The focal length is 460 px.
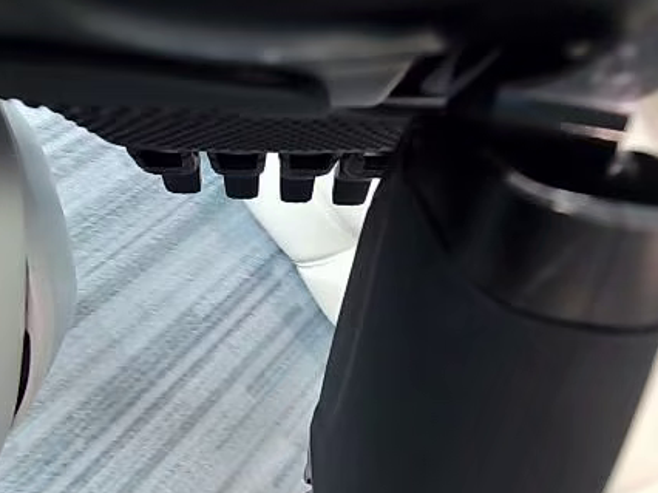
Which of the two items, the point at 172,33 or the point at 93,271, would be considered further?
the point at 93,271

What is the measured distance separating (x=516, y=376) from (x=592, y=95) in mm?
32

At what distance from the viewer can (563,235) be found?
4.7 cm

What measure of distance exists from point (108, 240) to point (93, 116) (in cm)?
56.3

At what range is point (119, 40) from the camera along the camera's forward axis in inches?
1.92

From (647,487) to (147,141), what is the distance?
668 mm

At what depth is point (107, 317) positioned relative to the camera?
0.561 m

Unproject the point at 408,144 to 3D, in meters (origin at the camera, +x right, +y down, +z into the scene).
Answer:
(0.010, -0.013, 0.061)

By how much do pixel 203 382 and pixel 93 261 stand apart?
21.6 cm

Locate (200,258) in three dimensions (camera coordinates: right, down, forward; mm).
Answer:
(-184, 18, 641)

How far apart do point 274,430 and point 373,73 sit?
2.225 feet

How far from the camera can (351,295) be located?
71 mm

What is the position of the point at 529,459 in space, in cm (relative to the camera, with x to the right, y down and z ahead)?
(2.1, 2.3, 5.2)

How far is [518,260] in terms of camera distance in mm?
49

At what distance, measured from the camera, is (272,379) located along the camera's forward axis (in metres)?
0.674

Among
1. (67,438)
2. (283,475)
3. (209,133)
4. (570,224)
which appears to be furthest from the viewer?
(283,475)

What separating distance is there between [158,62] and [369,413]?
0.167ft

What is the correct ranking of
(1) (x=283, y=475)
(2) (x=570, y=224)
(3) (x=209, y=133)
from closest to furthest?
(2) (x=570, y=224), (3) (x=209, y=133), (1) (x=283, y=475)

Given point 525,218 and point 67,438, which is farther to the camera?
point 67,438

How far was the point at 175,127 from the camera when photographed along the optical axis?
0.249ft

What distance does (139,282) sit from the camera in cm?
59.1

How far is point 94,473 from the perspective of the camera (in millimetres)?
523
